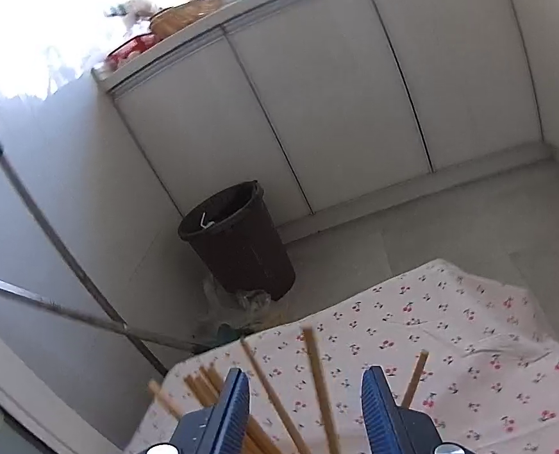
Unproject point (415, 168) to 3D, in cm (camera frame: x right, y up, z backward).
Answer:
(40.8, 18.5, -114.9)

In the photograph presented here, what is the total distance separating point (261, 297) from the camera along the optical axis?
100.1cm

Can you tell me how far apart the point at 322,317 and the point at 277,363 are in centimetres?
9.3

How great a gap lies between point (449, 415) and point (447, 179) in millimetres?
967

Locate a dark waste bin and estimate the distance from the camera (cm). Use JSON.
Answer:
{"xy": [239, 238], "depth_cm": 98.6}

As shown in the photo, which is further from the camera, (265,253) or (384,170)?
(384,170)

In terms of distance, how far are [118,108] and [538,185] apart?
1287 millimetres

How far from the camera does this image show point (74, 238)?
792mm

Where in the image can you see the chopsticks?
(327,424)

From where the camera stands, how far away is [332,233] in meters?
1.27

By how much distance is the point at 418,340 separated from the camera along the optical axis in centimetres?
43.0

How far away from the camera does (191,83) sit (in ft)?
3.50

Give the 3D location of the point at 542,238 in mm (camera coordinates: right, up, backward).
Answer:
(645, -8, -821)

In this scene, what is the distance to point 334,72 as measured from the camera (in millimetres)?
1026

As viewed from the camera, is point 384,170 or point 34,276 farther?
point 384,170

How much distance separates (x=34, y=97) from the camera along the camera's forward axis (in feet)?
2.58

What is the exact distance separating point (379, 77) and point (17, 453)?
114.2cm

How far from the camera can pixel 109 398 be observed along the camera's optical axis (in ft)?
2.27

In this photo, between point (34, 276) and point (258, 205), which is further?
point (258, 205)
